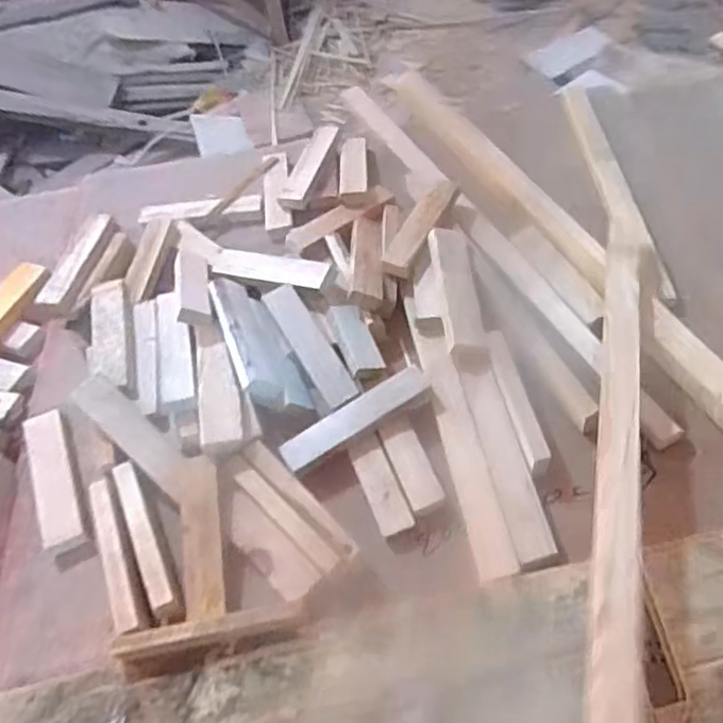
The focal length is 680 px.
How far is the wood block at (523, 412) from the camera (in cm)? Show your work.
Endpoints: (488, 332), (545, 472)
Actual size ≈ 15.3 cm
Size in the image = √((545 − 488)² + (472 − 332)²) = 151 px
Depth = focal length × actual size / size in the image = 680 × 15.3 / 151 = 68.9 cm
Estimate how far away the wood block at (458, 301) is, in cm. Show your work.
Endpoints: (444, 228), (473, 373)
Actual size ≈ 16.3 cm
Size in the image = √((473 − 444)² + (373 − 228)²) = 148 px
Depth = focal length × actual size / size in the image = 680 × 16.3 / 148 = 74.9 cm
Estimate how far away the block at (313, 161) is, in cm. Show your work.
Endpoints: (329, 124), (290, 209)
Actual size ≈ 12.8 cm
Size in the image = √((329 − 290)² + (209 − 124)²) = 94 px
Depth = focal length × actual size / size in the image = 680 × 12.8 / 94 = 92.6 cm
